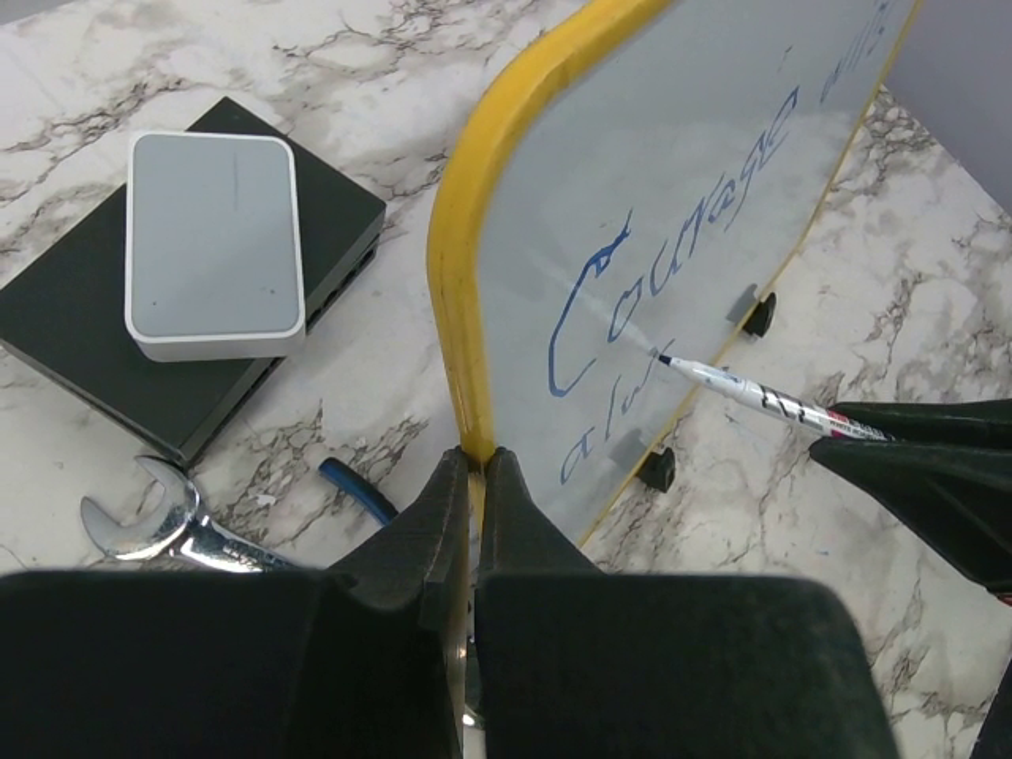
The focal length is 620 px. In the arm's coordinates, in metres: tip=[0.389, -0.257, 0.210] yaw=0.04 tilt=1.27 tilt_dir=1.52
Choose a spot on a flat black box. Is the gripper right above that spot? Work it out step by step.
Flat black box: at (79, 309)
Going straight down, the gripper lands at: (483, 465)
Error right in the picture: about -0.147 m
Error up in the picture: about 0.092 m
Picture right, in the arm's axes = (cos(yaw), sin(yaw)) = (cos(0.04), sin(0.04)) = (0.999, 0.040)
Picture up, in the arm's axes = (-sin(yaw), cos(yaw)) = (-0.040, 0.999)
Move = error right * picture right + error up * picture up = -0.147 * (0.999, 0.040) + 0.092 * (-0.040, 0.999) = (-0.151, 0.086) m
New position = tip + move = (0.389, -0.257) + (-0.151, 0.086) = (0.238, -0.171) m
Distance to move = sqrt((-0.151)^2 + 0.086^2) = 0.174 m
Lined up (within 0.02 m)? 0.174 >= 0.02, so no
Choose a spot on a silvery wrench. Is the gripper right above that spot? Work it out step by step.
Silvery wrench: at (166, 530)
Going straight down, the gripper lands at: (483, 465)
Error right in the picture: about -0.107 m
Error up in the picture: about 0.007 m, after correcting for the viewing angle (in raw pixels, the point is below the landing spot)
Picture right, in the arm's axes = (cos(yaw), sin(yaw)) = (cos(0.04), sin(0.04)) = (0.999, 0.040)
Picture up, in the arm's axes = (-sin(yaw), cos(yaw)) = (-0.040, 0.999)
Move = error right * picture right + error up * picture up = -0.107 * (0.999, 0.040) + 0.007 * (-0.040, 0.999) = (-0.107, 0.003) m
New position = tip + move = (0.389, -0.257) + (-0.107, 0.003) = (0.282, -0.254) m
Distance to move = sqrt((-0.107)^2 + 0.003^2) = 0.107 m
Lined up (within 0.02 m)? 0.107 >= 0.02, so no
